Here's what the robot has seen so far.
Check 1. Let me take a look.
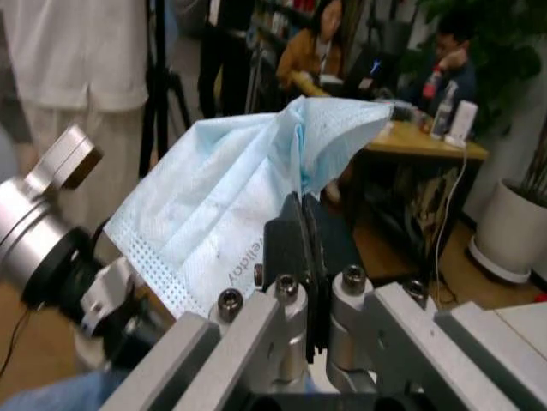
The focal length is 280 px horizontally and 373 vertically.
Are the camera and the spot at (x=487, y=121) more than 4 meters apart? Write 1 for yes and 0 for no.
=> 0
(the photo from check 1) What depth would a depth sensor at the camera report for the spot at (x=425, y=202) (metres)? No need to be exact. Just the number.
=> 2.1
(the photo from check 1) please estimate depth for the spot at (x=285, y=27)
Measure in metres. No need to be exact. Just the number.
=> 2.7
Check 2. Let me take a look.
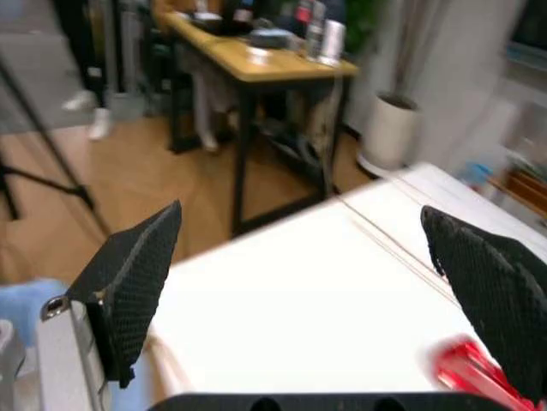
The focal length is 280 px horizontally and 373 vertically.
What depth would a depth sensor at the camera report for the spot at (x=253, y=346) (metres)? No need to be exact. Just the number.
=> 0.3
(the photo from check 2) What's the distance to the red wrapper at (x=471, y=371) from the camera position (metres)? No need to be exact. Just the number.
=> 0.3
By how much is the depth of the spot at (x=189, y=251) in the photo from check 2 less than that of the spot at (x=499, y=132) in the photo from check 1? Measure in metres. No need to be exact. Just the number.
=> 0.8
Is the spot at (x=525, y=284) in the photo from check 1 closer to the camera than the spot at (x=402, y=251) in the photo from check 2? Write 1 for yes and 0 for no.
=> 0
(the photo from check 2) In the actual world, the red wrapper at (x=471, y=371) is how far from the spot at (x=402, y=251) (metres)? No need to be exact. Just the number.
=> 0.2
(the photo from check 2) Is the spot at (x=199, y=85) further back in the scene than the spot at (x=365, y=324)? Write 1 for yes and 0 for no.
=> 1
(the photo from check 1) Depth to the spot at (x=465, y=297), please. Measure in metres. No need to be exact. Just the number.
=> 1.8
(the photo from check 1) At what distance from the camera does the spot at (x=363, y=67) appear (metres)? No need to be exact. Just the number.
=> 1.6
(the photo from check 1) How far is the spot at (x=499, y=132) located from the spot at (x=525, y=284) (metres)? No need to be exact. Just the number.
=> 0.9
